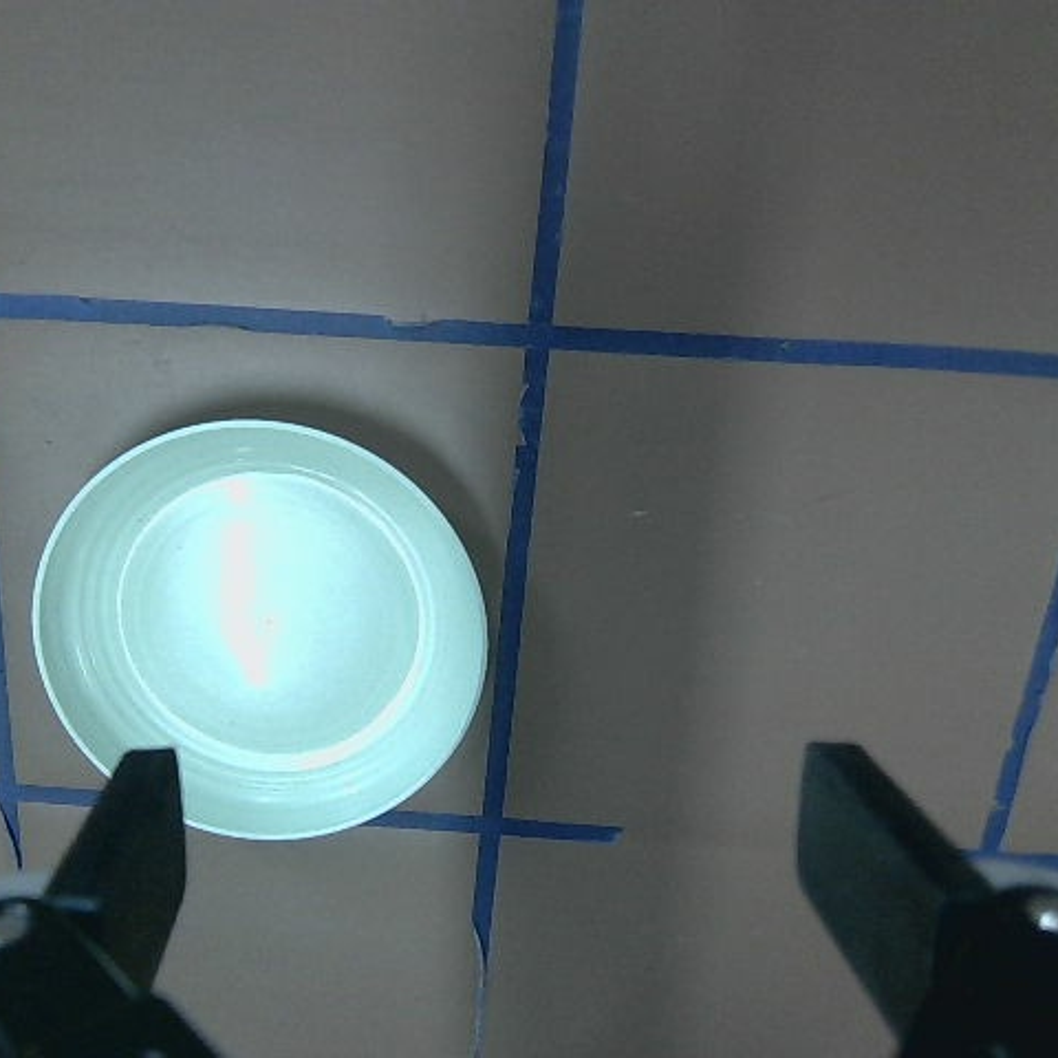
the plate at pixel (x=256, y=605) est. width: 20 cm
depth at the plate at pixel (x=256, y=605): 46 cm
